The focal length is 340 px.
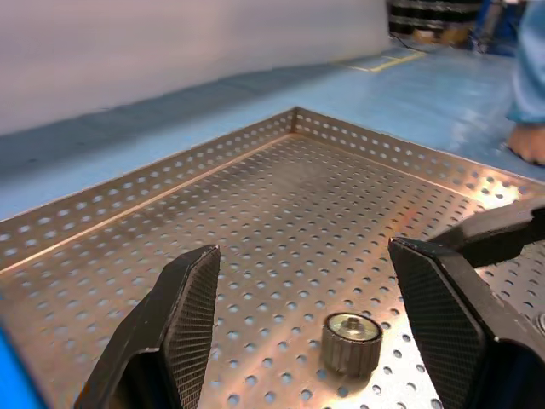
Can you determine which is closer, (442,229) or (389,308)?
(389,308)

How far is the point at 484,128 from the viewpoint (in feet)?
1.711

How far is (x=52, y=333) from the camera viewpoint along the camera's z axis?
0.225m

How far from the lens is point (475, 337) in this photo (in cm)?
6.2

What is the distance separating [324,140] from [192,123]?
201mm

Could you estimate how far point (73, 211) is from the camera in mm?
303

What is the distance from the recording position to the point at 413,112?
1.842ft

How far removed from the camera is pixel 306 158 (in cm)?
43.0

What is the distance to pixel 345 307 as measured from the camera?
250 mm

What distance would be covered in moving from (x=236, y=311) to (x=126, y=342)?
0.191 m

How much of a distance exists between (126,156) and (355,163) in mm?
287

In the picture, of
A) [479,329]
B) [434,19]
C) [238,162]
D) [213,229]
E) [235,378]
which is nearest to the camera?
[479,329]

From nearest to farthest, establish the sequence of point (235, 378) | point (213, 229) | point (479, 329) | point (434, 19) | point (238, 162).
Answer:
point (479, 329) → point (235, 378) → point (213, 229) → point (238, 162) → point (434, 19)

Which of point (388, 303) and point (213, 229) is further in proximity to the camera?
point (213, 229)

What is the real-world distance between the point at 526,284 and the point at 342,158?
0.773ft

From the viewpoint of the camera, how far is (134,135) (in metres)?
0.460

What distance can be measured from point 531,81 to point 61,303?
0.584 metres

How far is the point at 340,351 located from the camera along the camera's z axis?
0.199 m

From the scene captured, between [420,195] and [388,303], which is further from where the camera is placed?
[420,195]

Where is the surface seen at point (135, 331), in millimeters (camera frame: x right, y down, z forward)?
(-26, 24, 64)

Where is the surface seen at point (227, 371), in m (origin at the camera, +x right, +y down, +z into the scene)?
(-0.028, 0.104, 0.210)

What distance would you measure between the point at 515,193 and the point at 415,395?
0.260m

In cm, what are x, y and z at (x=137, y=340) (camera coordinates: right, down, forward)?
(-2.5, 2.5, 6.2)
